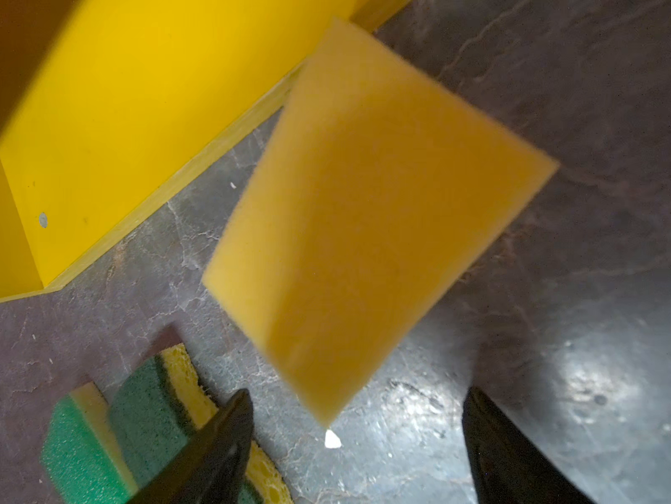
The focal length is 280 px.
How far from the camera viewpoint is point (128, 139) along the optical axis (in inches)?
5.99

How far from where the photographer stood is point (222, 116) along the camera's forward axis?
123 millimetres

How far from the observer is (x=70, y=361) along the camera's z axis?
0.239 meters

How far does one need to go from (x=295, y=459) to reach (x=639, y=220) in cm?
16.3

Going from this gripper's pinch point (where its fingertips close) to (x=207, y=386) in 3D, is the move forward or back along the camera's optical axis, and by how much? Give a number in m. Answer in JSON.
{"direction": "forward", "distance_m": 0.071}

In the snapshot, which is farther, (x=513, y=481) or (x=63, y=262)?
(x=63, y=262)

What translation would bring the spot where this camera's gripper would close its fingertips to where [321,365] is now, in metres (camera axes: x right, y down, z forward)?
(-0.011, -0.016, -0.004)

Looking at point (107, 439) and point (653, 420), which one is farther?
point (107, 439)

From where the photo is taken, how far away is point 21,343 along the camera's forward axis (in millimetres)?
277

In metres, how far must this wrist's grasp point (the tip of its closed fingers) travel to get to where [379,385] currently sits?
0.025

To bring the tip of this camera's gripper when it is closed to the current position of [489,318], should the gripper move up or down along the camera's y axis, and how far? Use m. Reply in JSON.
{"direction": "up", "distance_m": 0.028}

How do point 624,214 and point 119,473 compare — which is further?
point 119,473

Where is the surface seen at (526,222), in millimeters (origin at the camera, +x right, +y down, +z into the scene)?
(61, -9, 86)

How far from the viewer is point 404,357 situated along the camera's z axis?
0.363 feet

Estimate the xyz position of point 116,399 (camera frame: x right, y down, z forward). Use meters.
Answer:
(-0.119, 0.075, 0.164)

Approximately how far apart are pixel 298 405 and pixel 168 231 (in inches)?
4.46

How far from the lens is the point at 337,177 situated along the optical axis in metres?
0.082

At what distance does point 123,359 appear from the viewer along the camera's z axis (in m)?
0.203

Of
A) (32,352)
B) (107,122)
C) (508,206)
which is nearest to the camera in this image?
(508,206)

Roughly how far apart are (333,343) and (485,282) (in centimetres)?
5.5

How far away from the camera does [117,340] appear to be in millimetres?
204

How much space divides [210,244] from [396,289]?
11.1cm

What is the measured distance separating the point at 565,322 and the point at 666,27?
7.8 centimetres

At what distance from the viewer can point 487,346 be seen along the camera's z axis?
0.315 ft

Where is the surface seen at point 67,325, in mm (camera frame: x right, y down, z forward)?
(-206, 53, 234)

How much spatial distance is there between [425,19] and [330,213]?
0.071m

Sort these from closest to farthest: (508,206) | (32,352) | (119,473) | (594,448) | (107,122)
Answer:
1. (508,206)
2. (594,448)
3. (107,122)
4. (119,473)
5. (32,352)
